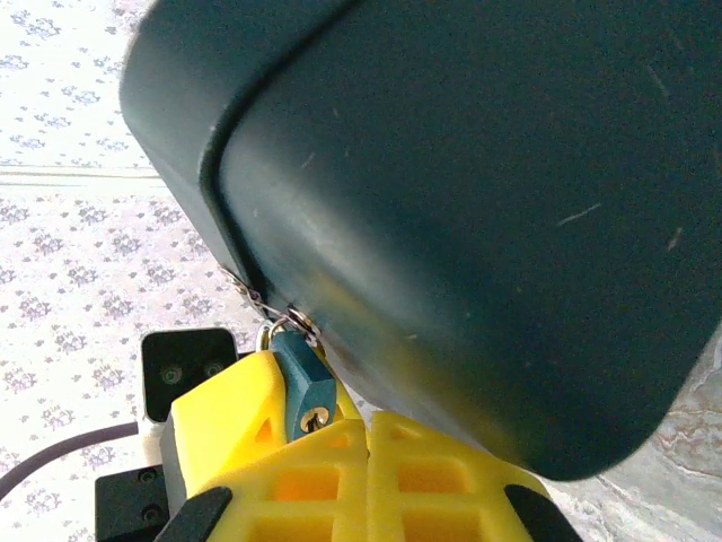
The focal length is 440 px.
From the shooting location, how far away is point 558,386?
0.06m

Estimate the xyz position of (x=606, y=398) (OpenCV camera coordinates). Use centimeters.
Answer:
(3.4, 1.7, 6.0)

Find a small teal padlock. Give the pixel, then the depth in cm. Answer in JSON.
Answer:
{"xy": [300, 382], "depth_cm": 10.9}

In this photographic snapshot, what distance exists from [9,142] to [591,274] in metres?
0.93

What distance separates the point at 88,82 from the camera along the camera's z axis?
0.61 m

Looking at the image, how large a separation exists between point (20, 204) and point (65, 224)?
0.09 m

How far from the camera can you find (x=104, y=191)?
0.81 metres

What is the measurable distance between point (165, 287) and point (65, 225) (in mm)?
218

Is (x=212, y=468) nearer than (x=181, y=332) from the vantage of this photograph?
Yes

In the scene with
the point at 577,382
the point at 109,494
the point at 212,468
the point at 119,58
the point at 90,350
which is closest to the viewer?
the point at 577,382

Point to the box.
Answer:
[474, 203]

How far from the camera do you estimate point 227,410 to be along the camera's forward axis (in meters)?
0.11

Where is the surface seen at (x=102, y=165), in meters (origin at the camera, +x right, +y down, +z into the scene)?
(-0.473, -0.193, 0.794)

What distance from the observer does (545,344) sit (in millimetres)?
60

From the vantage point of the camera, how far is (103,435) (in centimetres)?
22.6

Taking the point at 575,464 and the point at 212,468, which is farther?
the point at 212,468

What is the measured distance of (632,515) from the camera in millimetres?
156

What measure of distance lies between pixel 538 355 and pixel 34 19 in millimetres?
691

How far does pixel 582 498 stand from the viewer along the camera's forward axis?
0.599ft
